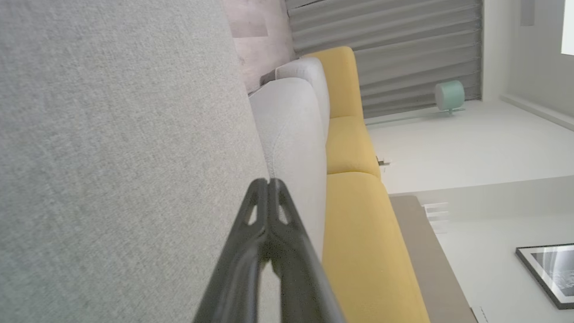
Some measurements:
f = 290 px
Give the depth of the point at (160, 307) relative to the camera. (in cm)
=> 16.1 centimetres
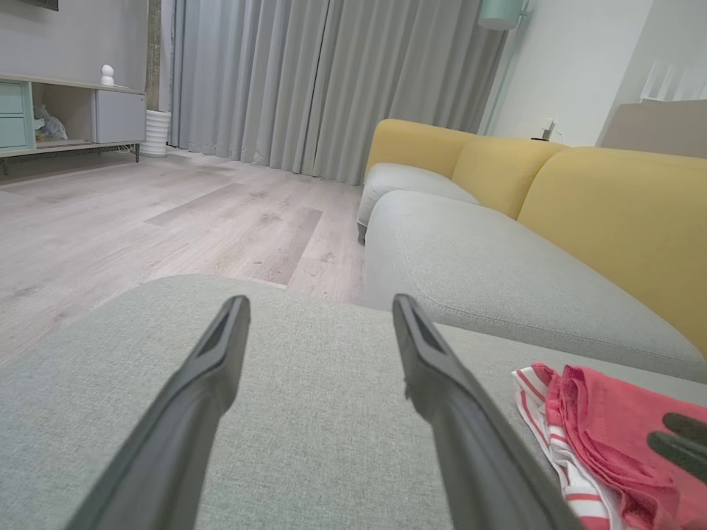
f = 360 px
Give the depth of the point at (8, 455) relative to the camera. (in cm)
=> 17.4 centimetres
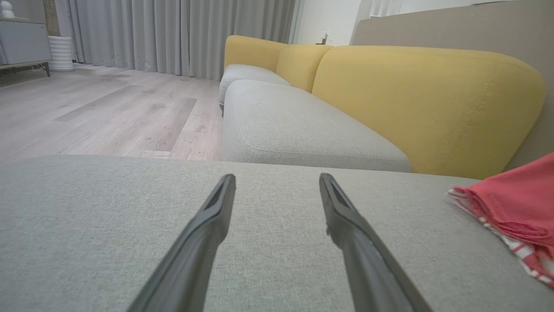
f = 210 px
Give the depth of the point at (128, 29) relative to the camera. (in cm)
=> 275.8 centimetres
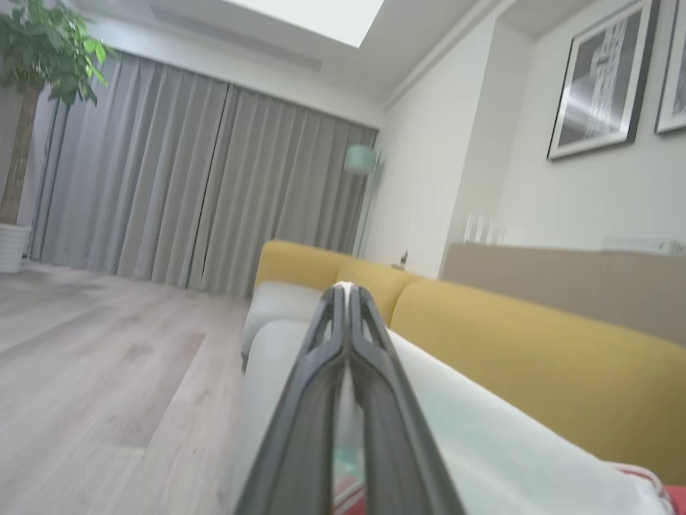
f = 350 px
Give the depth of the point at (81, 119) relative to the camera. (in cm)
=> 311.7 centimetres
